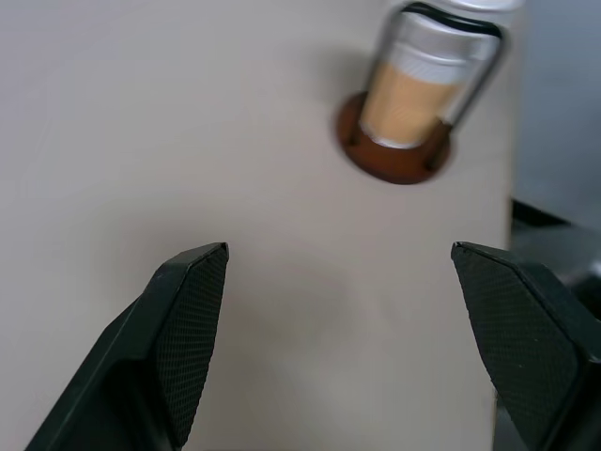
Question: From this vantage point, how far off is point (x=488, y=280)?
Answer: ~8.6 cm.

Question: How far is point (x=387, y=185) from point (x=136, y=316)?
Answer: ~25.0 cm.

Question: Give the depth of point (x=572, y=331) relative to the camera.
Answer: ~6.1 cm.

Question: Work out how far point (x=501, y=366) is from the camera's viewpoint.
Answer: ~7.9 cm.

